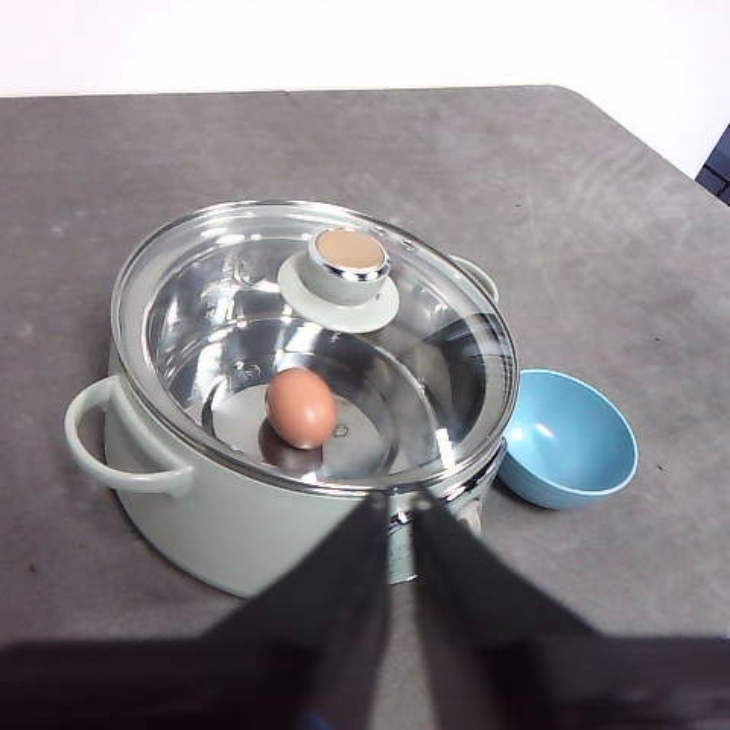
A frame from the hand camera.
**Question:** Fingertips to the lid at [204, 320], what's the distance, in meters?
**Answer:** 0.345 meters away.

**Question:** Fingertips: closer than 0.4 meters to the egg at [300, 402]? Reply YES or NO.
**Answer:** YES

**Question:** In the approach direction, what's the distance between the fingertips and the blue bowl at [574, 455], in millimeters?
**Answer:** 378 millimeters forward.

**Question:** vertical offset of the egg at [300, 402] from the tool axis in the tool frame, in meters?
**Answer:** In the gripper's frame, the vertical correction needed to align with the egg at [300, 402] is 0.098 meters down.

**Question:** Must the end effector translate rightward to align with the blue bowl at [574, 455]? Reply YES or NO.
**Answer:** YES

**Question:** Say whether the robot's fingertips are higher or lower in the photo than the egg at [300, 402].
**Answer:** In the photo, the robot's fingertips appear lower than the egg at [300, 402].

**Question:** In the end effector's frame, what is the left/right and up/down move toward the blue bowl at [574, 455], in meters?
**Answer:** The gripper should go 0.139 meters right and 0.189 meters down.

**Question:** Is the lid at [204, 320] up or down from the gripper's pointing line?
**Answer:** In the gripper frame, pointing straight at the lid at [204, 320] requires the gripper to move down.

